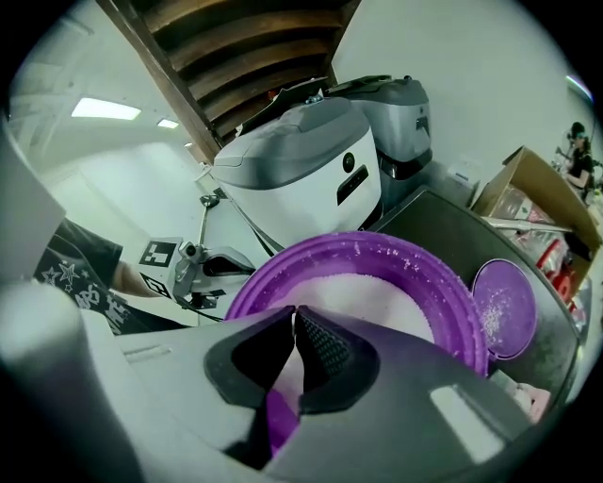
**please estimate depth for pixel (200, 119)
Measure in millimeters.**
Looks like 764mm.

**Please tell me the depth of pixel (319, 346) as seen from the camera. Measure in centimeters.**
7.7cm from the camera.

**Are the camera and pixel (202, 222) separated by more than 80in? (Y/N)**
Y

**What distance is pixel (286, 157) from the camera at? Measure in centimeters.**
Maybe 26.6cm.

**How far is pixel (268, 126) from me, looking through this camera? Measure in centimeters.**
28.8cm or so.

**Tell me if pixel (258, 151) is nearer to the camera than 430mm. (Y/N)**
Y

